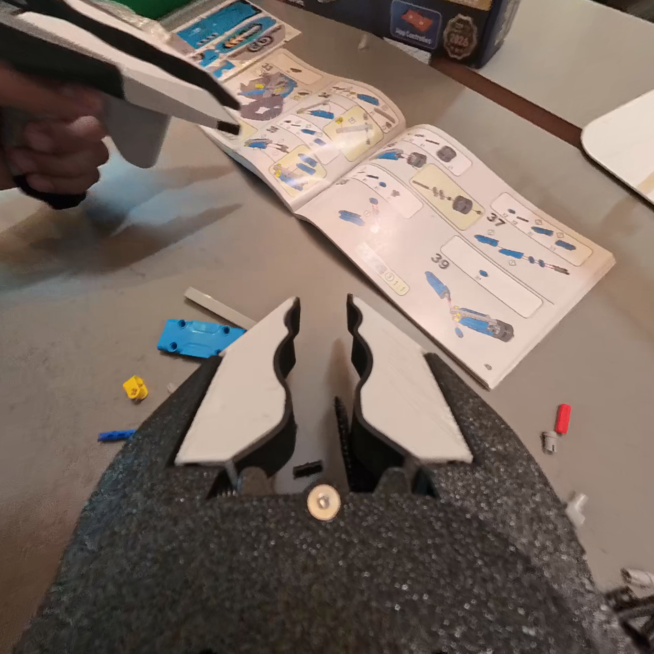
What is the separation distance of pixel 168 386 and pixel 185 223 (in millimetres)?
135

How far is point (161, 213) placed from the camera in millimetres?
233

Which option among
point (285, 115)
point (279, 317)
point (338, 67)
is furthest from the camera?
point (338, 67)

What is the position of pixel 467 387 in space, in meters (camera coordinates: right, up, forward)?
(0.042, -0.018, 0.081)

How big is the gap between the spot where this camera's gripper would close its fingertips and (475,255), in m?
0.114

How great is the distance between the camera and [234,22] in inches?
12.72

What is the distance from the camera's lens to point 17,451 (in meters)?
0.173

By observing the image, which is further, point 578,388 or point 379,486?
point 578,388

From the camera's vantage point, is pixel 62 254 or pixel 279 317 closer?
pixel 279 317

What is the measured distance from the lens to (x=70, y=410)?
18.0 centimetres

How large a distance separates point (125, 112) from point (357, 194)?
15.3 cm

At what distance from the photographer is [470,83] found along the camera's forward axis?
0.828ft

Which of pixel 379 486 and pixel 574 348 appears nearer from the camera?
pixel 379 486

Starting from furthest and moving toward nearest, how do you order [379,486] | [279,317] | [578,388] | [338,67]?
[338,67] → [578,388] → [279,317] → [379,486]

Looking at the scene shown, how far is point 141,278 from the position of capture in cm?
21.2

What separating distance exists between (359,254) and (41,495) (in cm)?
24.6

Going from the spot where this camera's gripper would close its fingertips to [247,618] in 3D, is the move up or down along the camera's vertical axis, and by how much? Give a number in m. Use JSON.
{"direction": "down", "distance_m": 0.056}

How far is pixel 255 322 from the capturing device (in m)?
0.184

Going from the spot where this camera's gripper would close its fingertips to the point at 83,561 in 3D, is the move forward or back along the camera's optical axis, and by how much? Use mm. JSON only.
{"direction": "back", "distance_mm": 105}

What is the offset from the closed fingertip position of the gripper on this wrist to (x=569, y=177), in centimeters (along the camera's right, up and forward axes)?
(18.3, 9.7, 5.5)

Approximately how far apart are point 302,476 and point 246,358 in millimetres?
95

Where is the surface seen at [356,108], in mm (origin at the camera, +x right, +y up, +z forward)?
(25, 182, 229)

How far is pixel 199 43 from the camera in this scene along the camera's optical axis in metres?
0.315

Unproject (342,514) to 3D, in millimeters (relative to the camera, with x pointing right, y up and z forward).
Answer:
(3, -34, 50)

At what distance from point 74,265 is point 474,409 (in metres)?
0.294

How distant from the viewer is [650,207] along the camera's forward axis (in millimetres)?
192

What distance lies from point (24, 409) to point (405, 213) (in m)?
0.292
